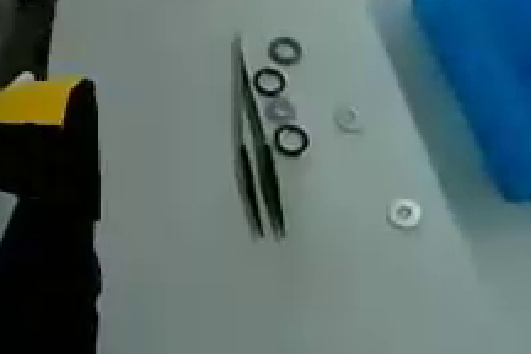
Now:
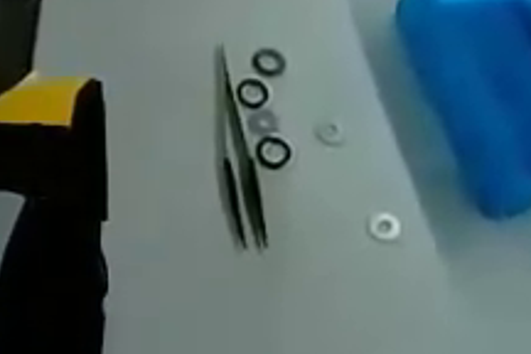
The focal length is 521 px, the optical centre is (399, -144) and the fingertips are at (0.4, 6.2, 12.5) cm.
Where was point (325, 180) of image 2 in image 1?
[344, 168]
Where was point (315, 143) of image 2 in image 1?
[334, 130]
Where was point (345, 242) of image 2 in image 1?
[364, 229]
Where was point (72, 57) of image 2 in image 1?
[90, 59]
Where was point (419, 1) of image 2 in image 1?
out of view
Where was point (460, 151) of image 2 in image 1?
[481, 135]
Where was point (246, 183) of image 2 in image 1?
[264, 172]
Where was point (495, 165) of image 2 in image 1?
[516, 149]
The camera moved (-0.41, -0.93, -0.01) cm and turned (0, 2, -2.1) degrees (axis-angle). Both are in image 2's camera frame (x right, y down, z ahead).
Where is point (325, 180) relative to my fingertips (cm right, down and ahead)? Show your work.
In image 1: (344, 168)
Lens distortion: too large to triangulate
Estimated depth ≈ 22.2 cm
Right of the camera ≈ -3.7 cm
Down from the camera ≈ 16.2 cm
From the fingertips = (right, down, depth) - fingertips = (-3.7, 16.2, 22.2) - (0.4, 6.2, 12.5) = (-4.1, 10.0, 9.7) cm
Between the fingers? no
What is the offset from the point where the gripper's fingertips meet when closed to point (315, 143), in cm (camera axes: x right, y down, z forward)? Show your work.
In image 1: (334, 130)
Lens distortion: too large to triangulate
Estimated depth ≈ 23.9 cm
Right of the camera ≈ -4.3 cm
Down from the camera ≈ 14.9 cm
From the fingertips = (right, down, depth) - fingertips = (-4.3, 14.9, 23.9) - (0.4, 6.2, 12.5) = (-4.7, 8.7, 11.4) cm
Between the fingers? no
